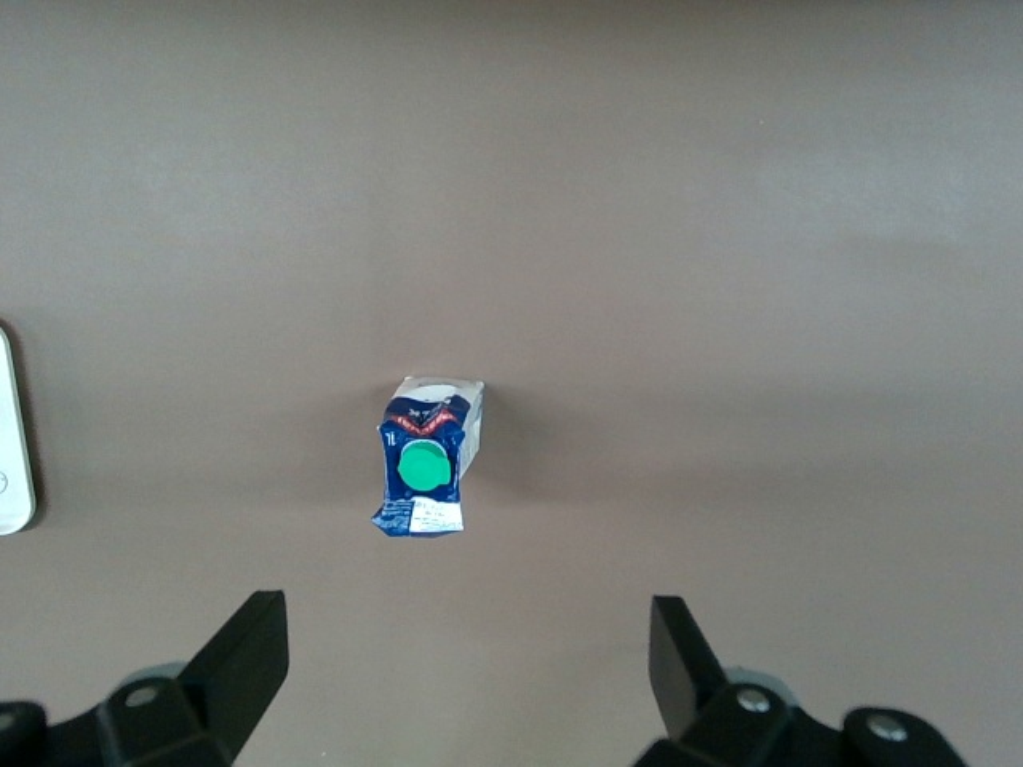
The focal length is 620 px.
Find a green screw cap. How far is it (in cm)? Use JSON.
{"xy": [424, 467], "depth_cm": 40.9}
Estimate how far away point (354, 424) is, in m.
0.604
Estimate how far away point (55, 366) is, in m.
0.587
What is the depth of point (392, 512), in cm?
41.6
